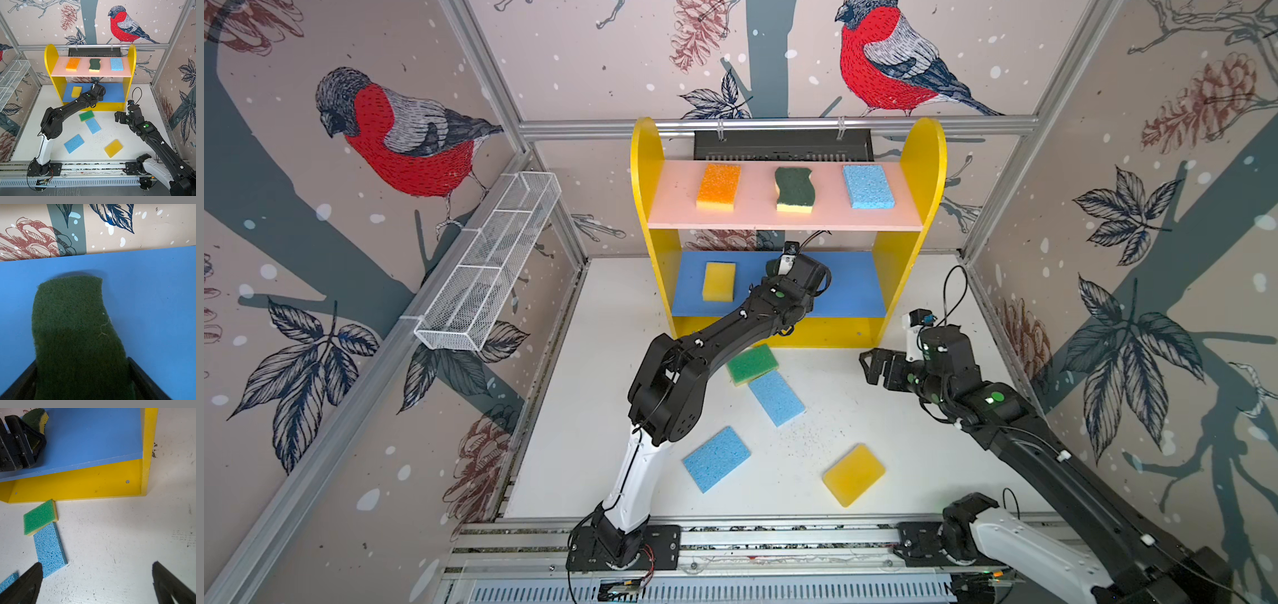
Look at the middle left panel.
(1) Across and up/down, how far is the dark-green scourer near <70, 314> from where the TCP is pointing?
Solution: 0.9 cm to the left and 3.6 cm up
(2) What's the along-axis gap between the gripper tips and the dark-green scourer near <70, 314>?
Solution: ~1.7 cm
